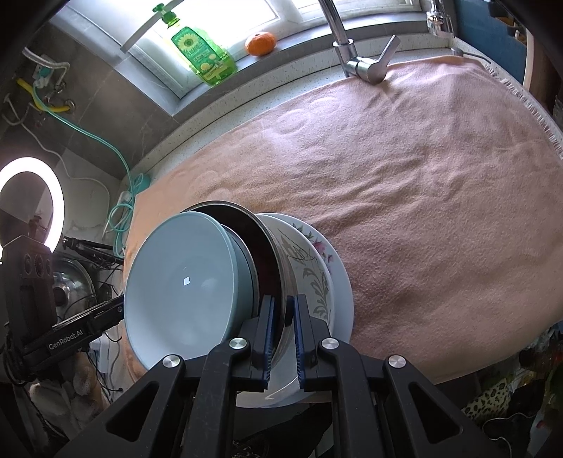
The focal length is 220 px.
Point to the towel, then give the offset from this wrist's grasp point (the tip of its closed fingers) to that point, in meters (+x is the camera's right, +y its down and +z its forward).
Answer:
(404,183), offset (0.127, -0.101, 0.068)

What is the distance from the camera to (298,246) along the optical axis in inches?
7.02

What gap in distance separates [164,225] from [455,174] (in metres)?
0.28

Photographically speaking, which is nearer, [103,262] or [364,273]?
[364,273]

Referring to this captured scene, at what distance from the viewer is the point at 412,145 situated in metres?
0.20

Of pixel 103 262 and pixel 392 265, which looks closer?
pixel 392 265

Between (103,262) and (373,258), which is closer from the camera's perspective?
(373,258)

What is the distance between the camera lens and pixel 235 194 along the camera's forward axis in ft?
0.97

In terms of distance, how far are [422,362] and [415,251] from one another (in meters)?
0.10

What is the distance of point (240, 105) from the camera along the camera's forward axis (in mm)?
462

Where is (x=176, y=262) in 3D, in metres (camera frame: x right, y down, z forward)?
(-0.078, 0.013, 0.145)

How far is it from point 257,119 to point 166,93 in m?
0.37

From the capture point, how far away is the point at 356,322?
18.1 cm

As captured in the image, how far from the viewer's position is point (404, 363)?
0.06 metres

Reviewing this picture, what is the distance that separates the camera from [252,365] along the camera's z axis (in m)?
0.07

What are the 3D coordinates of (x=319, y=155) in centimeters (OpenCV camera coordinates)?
(4.6, -11.2, 25.4)

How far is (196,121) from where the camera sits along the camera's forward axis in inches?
18.94

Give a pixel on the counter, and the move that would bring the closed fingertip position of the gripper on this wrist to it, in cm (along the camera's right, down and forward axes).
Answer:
(210,116), offset (-19.0, -37.3, 34.8)

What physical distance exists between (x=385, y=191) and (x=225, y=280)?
0.586 ft
